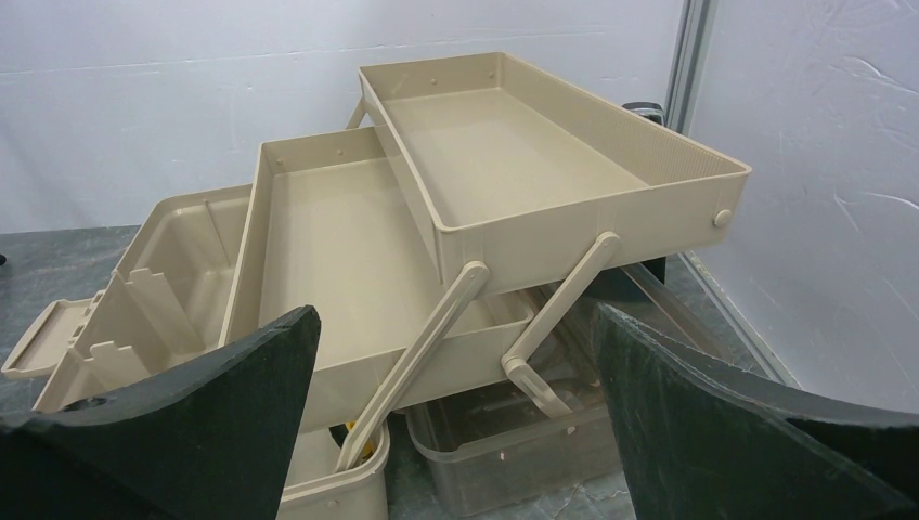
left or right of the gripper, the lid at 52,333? left
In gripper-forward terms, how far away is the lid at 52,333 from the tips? approximately 11.2 cm
